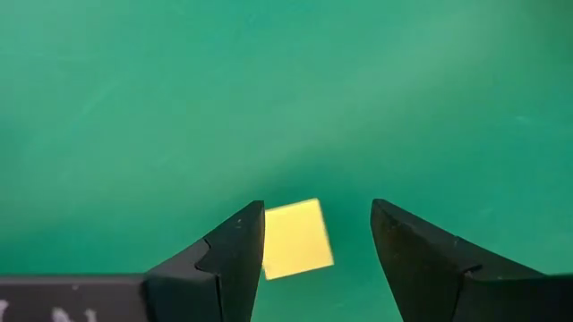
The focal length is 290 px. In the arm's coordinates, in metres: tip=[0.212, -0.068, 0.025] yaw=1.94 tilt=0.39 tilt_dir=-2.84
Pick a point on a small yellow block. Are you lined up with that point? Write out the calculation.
Small yellow block: pixel (297, 245)
Going straight down, the gripper lands at: (310, 207)
Gap right in the image ≈ -0.006 m
Gap up in the image ≈ -0.017 m
Image right, in the arm's axes = (cos(yaw), sin(yaw)) = (cos(1.94), sin(1.94)) = (-0.361, 0.933)
Image up, in the arm's axes = (-sin(yaw), cos(yaw)) = (-0.933, -0.361)
Move = gap right × image right + gap up × image up = -0.006 × (-0.361, 0.933) + (-0.017) × (-0.933, -0.361) = (0.018, 0.001) m
Target = tip + move = (0.212, -0.068) + (0.018, 0.001) = (0.230, -0.067) m
Distance to move = √(0.018² + 0.001²) = 0.018 m
Lined up (within 0.02 m)? 0.018 < 0.02, so yes
